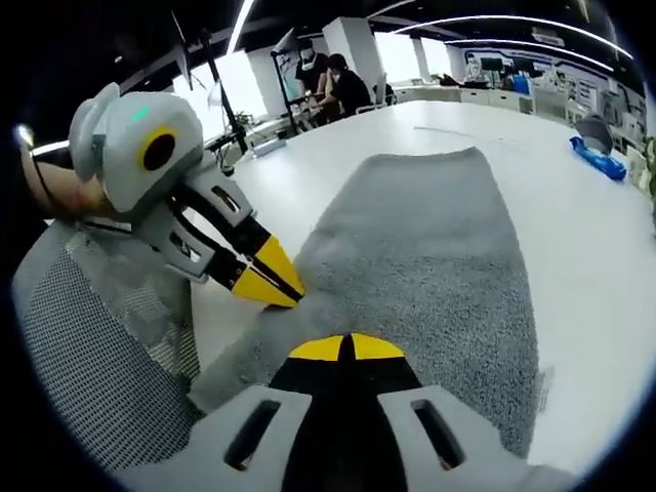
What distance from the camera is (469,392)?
7.7 centimetres

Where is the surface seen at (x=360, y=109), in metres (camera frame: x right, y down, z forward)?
(0.200, -1.296, 1.885)

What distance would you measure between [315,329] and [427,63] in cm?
633.2

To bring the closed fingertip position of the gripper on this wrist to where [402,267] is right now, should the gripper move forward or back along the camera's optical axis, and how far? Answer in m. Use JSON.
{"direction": "forward", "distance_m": 0.028}

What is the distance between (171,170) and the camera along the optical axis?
9.5 centimetres

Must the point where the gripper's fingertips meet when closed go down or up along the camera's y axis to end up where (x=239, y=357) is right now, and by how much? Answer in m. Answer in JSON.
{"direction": "down", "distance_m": 0.027}

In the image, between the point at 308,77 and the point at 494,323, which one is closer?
the point at 494,323

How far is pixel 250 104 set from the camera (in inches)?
141.98

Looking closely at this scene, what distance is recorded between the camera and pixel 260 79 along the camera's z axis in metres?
3.459

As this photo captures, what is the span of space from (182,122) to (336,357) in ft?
0.483

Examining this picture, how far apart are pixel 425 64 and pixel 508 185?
6.046 metres

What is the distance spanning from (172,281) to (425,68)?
6.243 m

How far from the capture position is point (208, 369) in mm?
119

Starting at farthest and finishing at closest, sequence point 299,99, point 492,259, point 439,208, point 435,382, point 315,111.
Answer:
point 315,111 → point 299,99 → point 439,208 → point 492,259 → point 435,382

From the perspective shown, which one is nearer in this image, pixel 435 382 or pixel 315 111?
pixel 435 382

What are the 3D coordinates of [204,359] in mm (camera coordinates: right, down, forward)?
(-111, 99, 132)

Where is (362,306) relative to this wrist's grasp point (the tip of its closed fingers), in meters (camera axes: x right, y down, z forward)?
(0.003, -0.010, 0.011)

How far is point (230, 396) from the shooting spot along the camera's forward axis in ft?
0.321

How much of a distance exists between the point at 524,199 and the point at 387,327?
8.67 inches

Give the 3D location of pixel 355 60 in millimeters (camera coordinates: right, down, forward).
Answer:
(289, -3457, 3156)

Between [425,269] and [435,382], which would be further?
[425,269]

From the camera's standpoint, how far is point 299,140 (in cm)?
66.9

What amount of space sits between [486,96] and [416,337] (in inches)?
111.43

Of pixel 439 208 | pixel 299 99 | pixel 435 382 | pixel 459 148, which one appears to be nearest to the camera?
pixel 435 382

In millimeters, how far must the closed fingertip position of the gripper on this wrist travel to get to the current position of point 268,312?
68

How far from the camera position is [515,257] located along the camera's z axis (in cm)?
12.7

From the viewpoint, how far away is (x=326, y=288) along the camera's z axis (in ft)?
0.513
